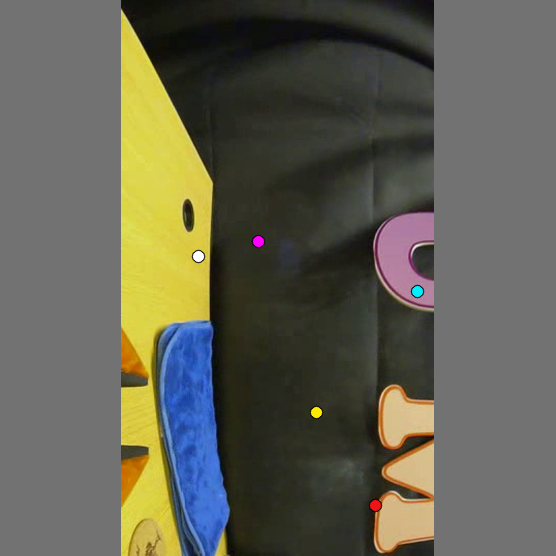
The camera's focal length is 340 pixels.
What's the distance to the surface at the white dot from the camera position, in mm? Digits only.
592

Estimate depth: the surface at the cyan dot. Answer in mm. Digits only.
553

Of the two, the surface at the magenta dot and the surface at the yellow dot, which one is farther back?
surface at the magenta dot

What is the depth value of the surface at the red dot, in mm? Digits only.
474

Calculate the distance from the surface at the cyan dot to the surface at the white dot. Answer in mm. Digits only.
445

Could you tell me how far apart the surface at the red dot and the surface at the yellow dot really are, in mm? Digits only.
226

